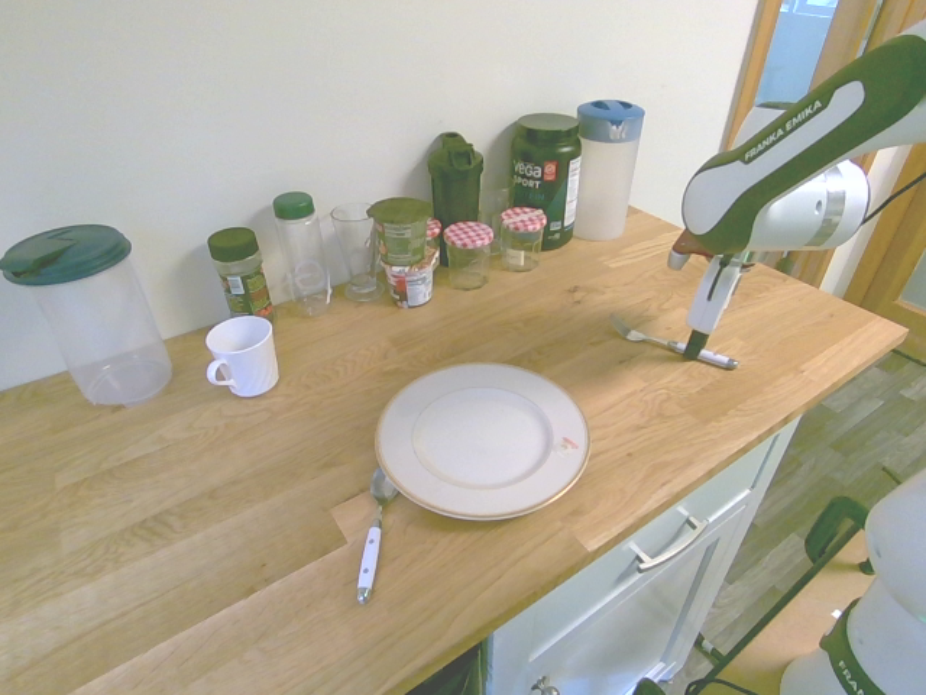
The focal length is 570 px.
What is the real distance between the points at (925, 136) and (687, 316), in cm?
31.2
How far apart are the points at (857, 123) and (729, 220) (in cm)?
13.5
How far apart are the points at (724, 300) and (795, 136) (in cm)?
23.4
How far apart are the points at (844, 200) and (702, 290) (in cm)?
16.9
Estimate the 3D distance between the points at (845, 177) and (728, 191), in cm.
12.3
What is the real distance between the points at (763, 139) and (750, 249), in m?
0.116
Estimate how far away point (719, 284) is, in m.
0.667
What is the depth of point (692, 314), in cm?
69.4
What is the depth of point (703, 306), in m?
0.682
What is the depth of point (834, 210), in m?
0.552
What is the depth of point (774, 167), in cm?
49.1
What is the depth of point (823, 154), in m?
0.450
